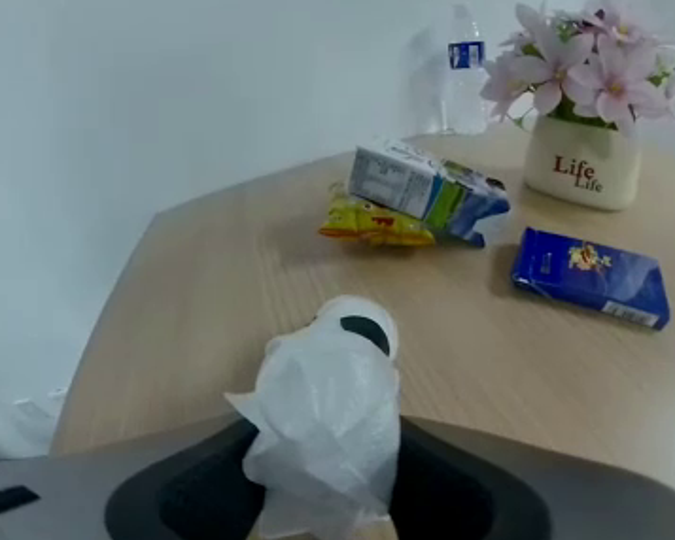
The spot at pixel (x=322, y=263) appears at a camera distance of 229 millimetres.
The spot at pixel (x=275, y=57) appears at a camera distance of 379 millimetres.
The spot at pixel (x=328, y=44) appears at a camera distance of 388 millimetres.
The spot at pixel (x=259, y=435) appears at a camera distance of 77 millimetres.
